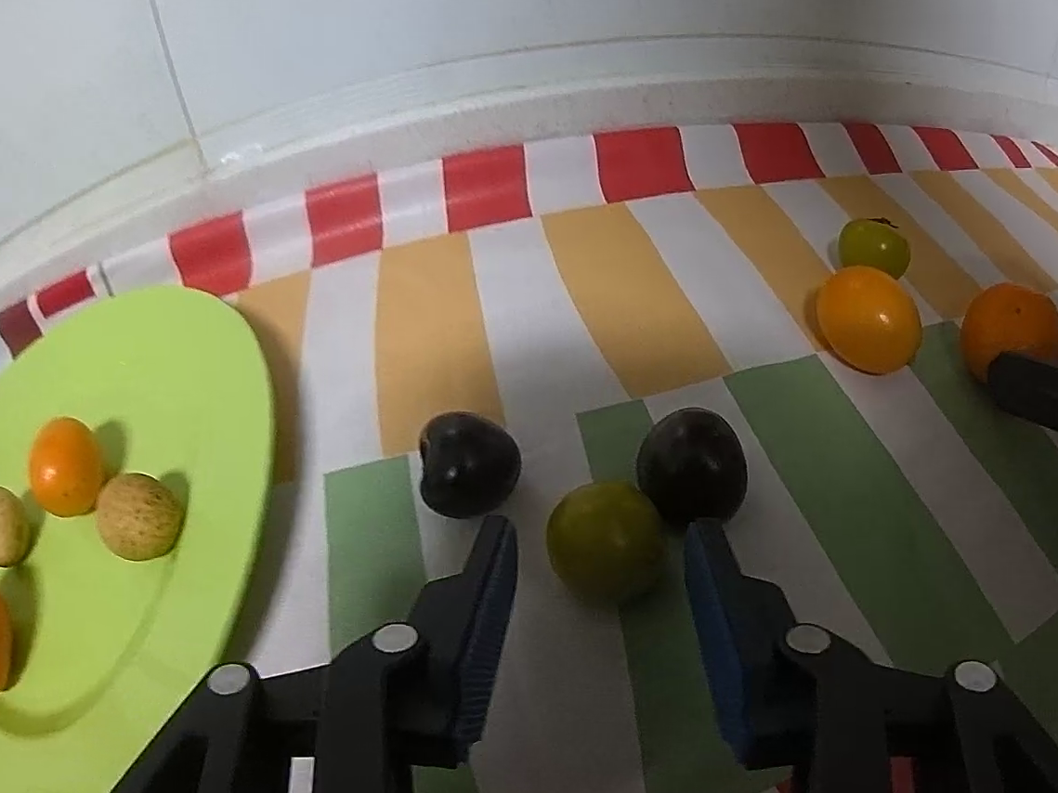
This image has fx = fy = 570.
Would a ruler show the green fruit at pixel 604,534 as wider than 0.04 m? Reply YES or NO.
NO

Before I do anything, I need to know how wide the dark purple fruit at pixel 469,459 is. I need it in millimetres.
The dark purple fruit at pixel 469,459: about 25 mm.

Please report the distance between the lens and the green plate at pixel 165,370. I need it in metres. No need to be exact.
0.17 m or so.

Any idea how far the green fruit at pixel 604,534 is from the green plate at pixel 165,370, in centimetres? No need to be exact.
Best guess: 17 cm.

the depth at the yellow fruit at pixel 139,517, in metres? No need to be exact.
Depth: 0.12 m.

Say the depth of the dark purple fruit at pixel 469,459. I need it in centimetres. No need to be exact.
14 cm, roughly.

